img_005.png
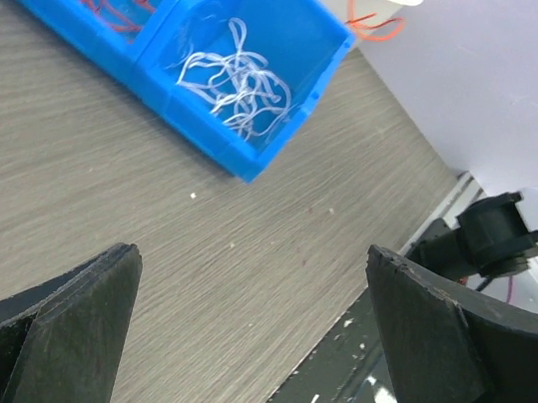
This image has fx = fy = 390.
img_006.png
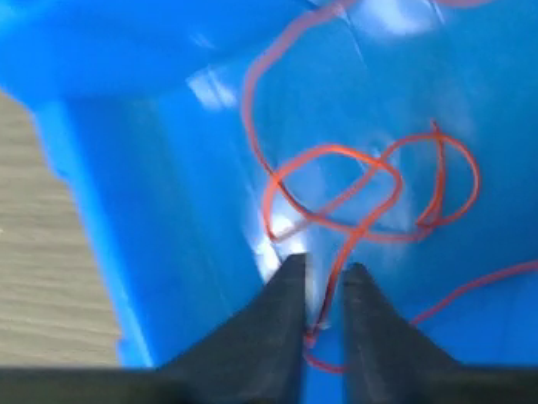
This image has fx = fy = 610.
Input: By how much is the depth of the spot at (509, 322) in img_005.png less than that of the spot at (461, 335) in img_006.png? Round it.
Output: 12 cm.
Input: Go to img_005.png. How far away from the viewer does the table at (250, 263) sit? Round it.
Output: 39 cm.
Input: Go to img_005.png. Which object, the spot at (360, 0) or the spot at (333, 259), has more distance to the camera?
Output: The spot at (360, 0).
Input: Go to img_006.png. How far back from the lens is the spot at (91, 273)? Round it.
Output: 32 cm.
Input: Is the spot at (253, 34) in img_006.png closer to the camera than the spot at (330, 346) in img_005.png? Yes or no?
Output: Yes.
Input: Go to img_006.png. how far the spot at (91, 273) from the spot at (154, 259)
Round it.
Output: 8 cm.
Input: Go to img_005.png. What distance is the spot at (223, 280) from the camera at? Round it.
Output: 36 cm.
